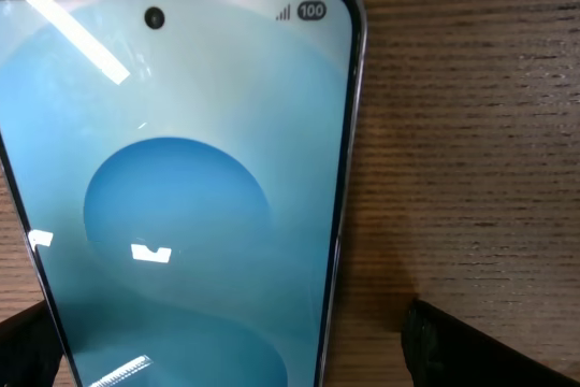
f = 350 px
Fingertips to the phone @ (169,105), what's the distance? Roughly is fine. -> 0.06 m.
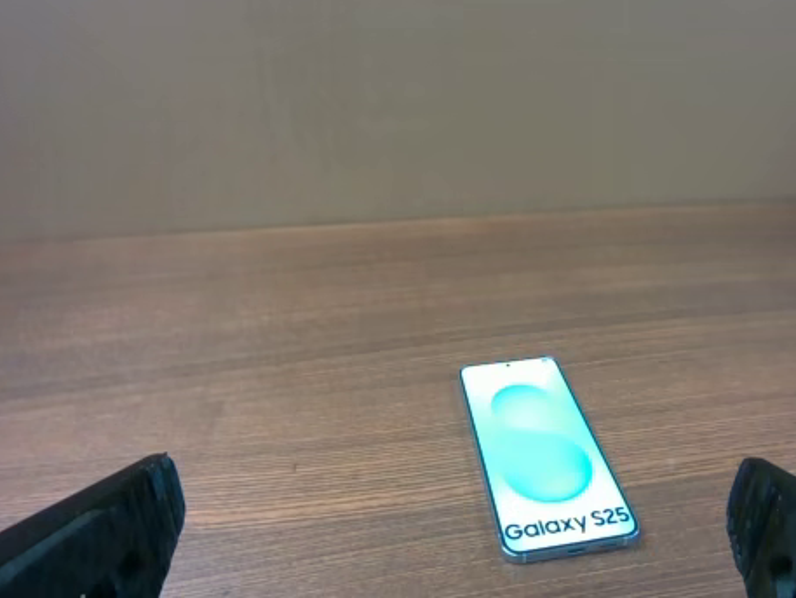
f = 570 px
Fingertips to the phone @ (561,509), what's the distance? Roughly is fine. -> 0.22 m.
